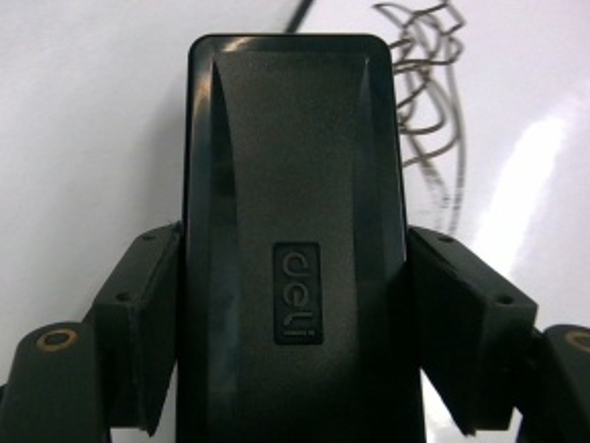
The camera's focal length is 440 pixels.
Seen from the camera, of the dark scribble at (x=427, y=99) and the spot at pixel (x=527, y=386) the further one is the dark scribble at (x=427, y=99).
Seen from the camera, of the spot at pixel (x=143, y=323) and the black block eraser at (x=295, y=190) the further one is the black block eraser at (x=295, y=190).
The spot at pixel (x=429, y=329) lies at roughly 80 mm from the camera.
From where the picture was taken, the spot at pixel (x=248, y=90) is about 88 mm away.
